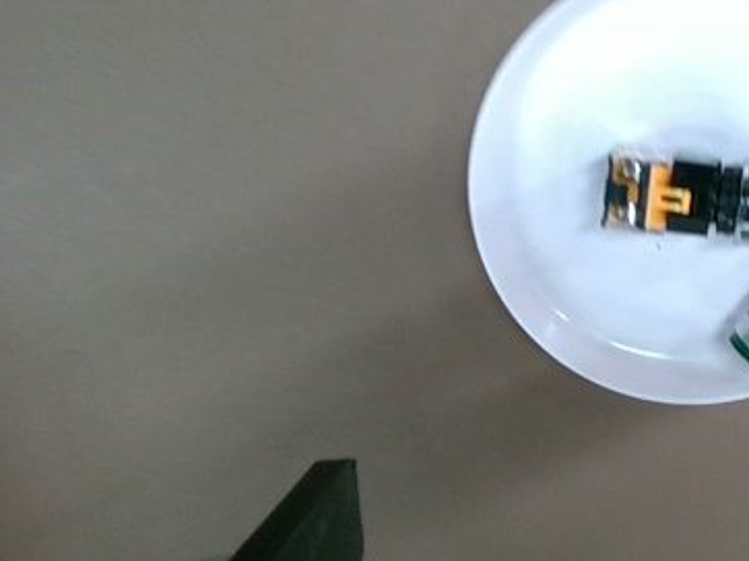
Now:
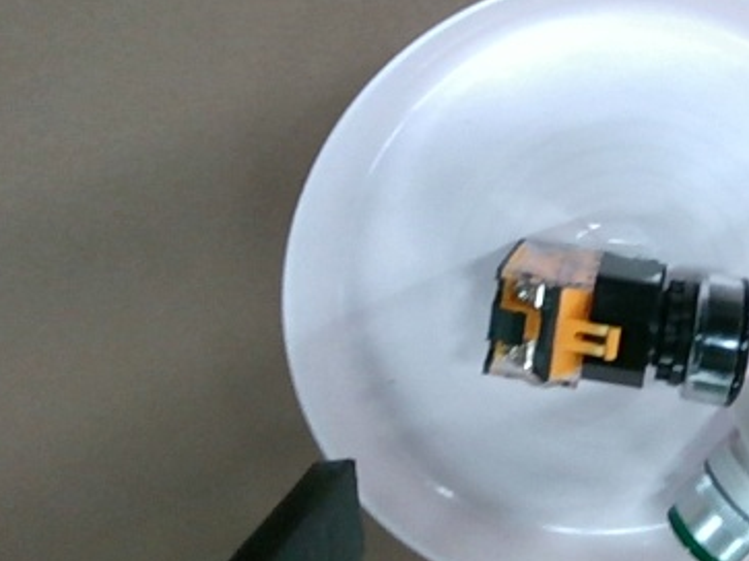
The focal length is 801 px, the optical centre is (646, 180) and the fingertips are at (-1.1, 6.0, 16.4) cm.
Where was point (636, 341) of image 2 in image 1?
[701, 203]
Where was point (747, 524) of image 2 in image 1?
out of view
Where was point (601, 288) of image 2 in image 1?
[677, 168]
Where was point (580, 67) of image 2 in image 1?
[657, 24]
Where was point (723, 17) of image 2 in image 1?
out of view
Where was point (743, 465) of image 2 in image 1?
out of view
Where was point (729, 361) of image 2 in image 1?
out of view
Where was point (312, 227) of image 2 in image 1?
[484, 141]
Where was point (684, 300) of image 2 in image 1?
[733, 176]
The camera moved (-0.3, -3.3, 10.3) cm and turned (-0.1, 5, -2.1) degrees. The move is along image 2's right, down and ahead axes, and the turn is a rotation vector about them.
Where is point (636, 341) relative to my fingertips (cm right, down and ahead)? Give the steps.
Same point in image 1: (701, 203)
Lens distortion: small
Corrected for the turn = (701, 203) rotated by (0.1, -5, 2.1) degrees = (630, 202)
Shift in y = 202 - 341 = -139 px
Pixels from centre = 202 - 180 = 22 px
Depth = (focal length × move down - pixels from centre × move ahead) / shift = (801 × (-3.3) - 22 × 10.3) / (-139) = (-2643.3 - 226.6) / (-139) = -2869.9 / (-139) = 20.6 cm
Right of the camera = (x - centre x) × depth / focal length = (636 - 646) × 20.6 / 801 = -0.3 cm
Down from the camera = (y - centre y) × depth / focal length = (341 - 180) × 20.6 / 801 = 4.1 cm
From the fingertips = (right, down, depth) - fingertips = (-0.3, 4.1, 20.6) - (-1.1, 6.0, 16.4) = (0.8, -1.9, 4.2) cm
Between the fingers? no
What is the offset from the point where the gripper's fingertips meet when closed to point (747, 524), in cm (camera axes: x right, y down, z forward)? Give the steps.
Same point in image 1: out of view, so can't triangulate
Depth ≈ 22.3 cm
Right of the camera ≈ 2.9 cm
Down from the camera ≈ 9.7 cm
From the fingertips = (right, down, depth) - fingertips = (2.9, 9.7, 22.3) - (-1.1, 6.0, 16.4) = (4.0, 3.7, 5.9) cm
Between the fingers? no
